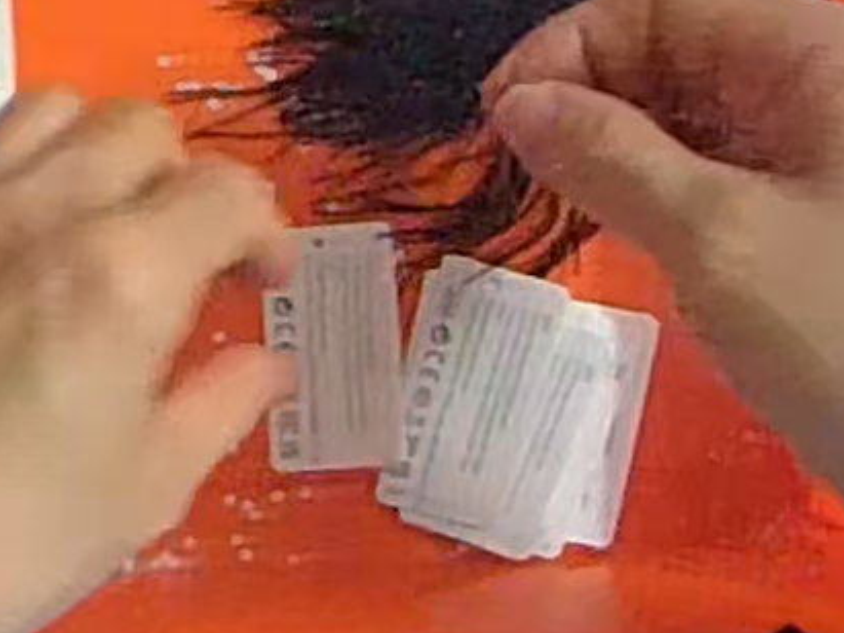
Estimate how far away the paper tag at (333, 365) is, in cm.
38.6
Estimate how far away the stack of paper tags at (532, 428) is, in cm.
38.7
